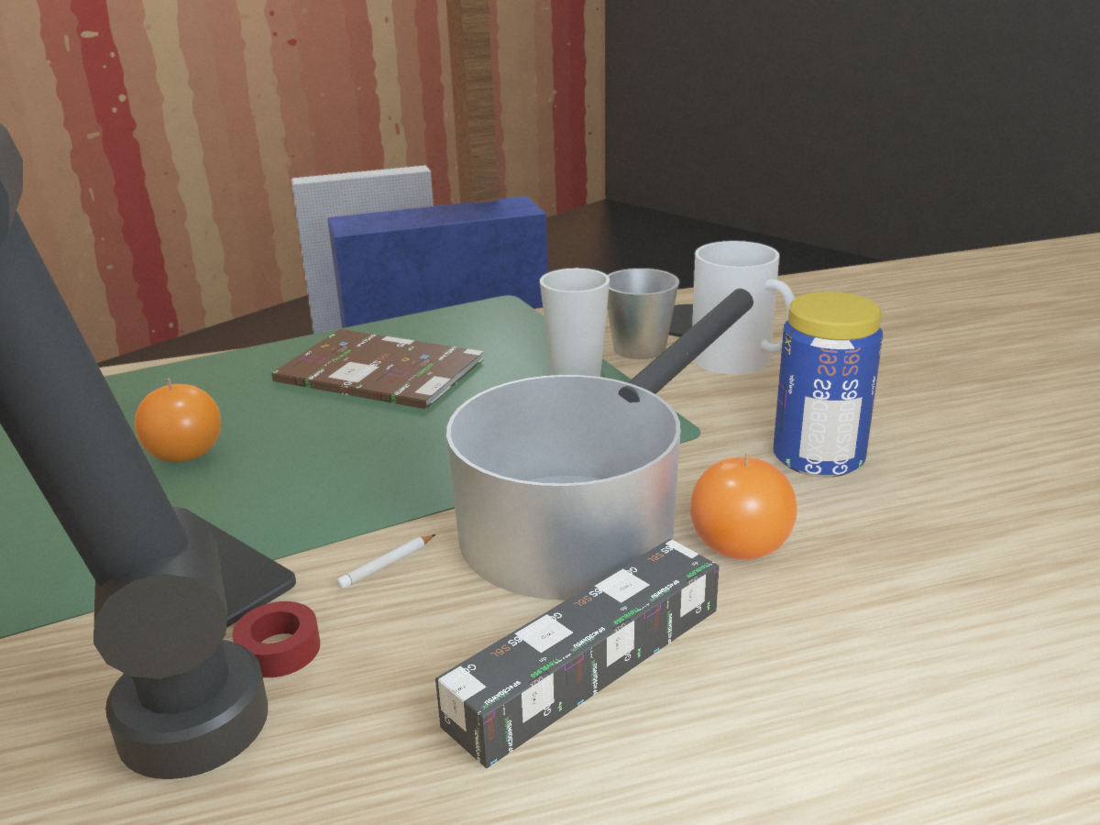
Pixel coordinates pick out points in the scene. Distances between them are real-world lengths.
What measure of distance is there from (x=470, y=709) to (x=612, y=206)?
4595mm

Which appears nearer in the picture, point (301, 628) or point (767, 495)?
point (301, 628)

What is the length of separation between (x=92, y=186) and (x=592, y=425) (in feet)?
9.72

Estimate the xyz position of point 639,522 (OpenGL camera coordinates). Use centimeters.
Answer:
(6.2, -7.6, -68.7)

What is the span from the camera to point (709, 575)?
661 millimetres

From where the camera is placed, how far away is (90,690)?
0.63 metres

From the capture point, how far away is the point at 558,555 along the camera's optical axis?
26.77 inches

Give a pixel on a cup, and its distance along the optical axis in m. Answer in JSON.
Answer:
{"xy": [641, 312], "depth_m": 1.023}

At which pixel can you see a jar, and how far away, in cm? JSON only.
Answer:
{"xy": [827, 383], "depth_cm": 79.1}

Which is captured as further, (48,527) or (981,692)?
(48,527)

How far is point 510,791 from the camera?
0.55 m

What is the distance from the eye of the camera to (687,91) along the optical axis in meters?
4.54

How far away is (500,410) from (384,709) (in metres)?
0.27

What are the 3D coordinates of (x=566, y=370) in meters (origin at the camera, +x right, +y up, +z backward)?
(0.016, 0.041, -0.970)

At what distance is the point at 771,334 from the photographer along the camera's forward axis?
1.02 meters

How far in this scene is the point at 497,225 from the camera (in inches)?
95.30

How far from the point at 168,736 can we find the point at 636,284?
27.25 inches

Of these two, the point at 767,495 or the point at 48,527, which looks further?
the point at 48,527

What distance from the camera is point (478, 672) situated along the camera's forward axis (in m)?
0.58
